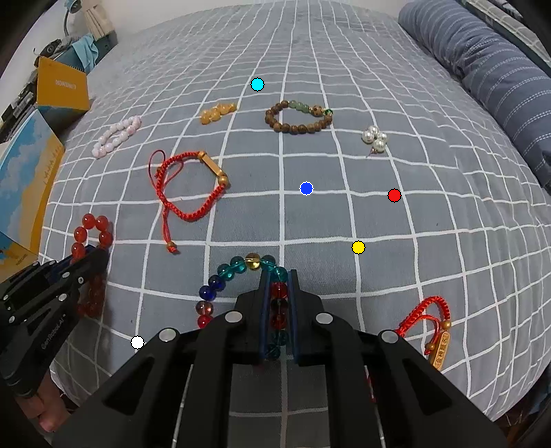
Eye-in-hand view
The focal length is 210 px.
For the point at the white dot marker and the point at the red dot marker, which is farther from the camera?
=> point at the red dot marker
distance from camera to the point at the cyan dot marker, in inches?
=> 9.2
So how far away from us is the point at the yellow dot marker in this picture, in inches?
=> 5.2
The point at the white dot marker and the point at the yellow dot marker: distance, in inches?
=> 6.4
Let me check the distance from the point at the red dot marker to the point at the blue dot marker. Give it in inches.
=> 2.8
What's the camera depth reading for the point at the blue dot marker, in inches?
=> 5.9
